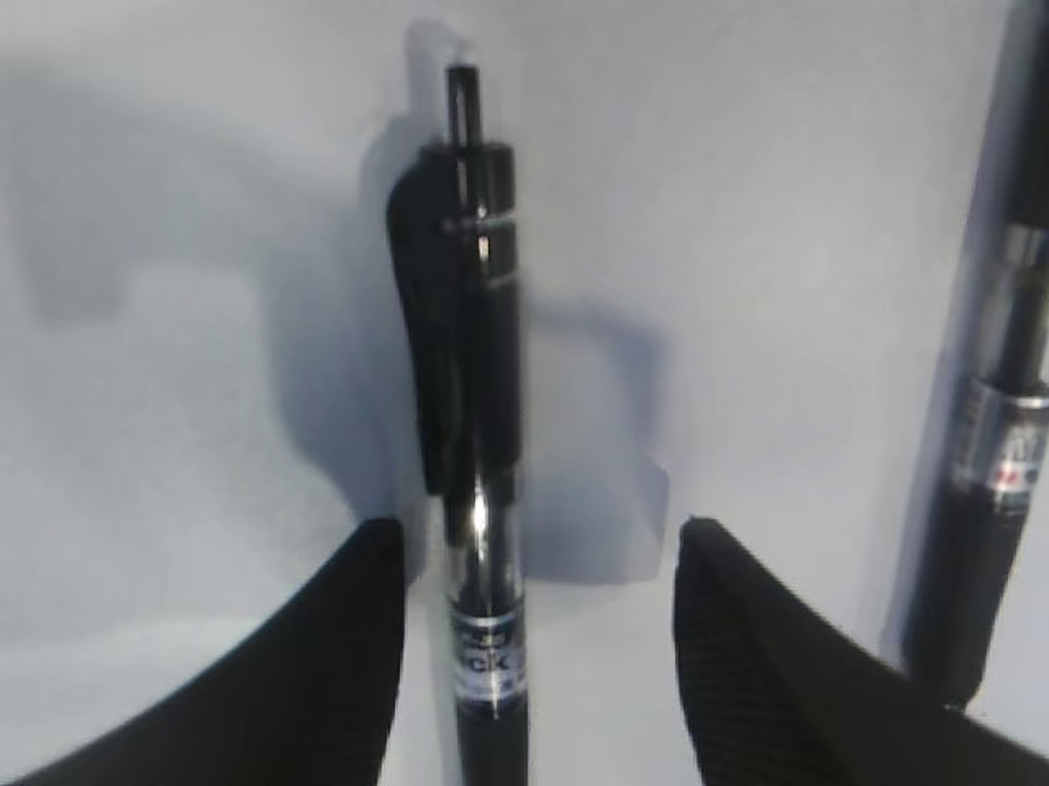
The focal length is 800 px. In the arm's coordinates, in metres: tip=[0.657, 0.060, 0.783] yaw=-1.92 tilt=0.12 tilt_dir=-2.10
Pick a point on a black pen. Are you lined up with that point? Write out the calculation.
Black pen: pixel (449, 213)
Going straight down, the gripper lands at: (537, 563)
Offset right in the picture ≈ -0.013 m
Offset up in the picture ≈ 0.055 m
Picture right, in the arm's axes = (cos(yaw), sin(yaw)) = (cos(-1.92), sin(-1.92)) = (-0.342, -0.940)
Picture up, in the arm's axes = (-sin(yaw), cos(yaw)) = (0.940, -0.342)
Move = offset right × picture right + offset up × picture up = -0.013 × (-0.342, -0.940) + 0.055 × (0.940, -0.342) = (0.056, -0.007) m
Target = tip + move = (0.657, 0.060) + (0.056, -0.007) = (0.713, 0.053) m
Distance to move = √(0.056² + (-0.007)²) = 0.056 m
Lined up (within 0.02 m)? 0.056 ≥ 0.02, so no
